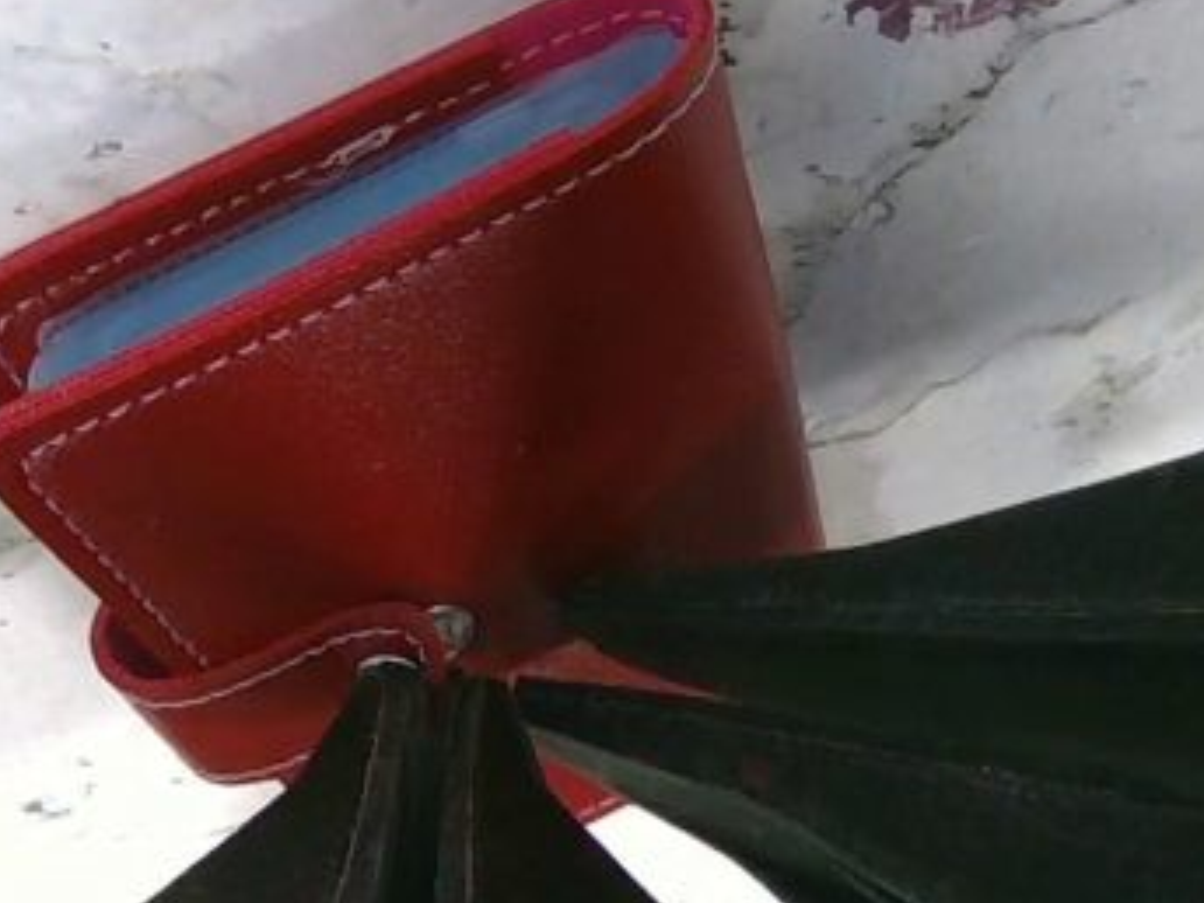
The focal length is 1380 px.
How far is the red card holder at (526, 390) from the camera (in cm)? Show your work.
Actual size: about 7.3 cm
Edges: (68, 566), (761, 238)
Size in pixels = sqrt((761 - 68)^2 + (566 - 238)^2) = 767 px
Depth = focal length * actual size / size in pixels = 1380 * 7.3 / 767 = 13.1 cm
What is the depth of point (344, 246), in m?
0.12
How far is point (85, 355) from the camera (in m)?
0.12
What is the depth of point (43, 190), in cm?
12.3
